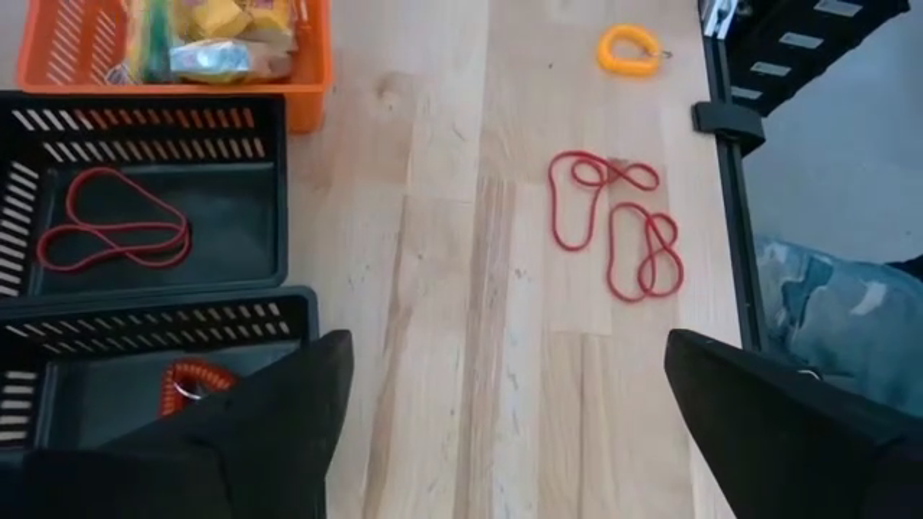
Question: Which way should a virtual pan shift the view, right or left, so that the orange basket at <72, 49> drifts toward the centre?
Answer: left

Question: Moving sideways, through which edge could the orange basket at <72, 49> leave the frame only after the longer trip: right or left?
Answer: right

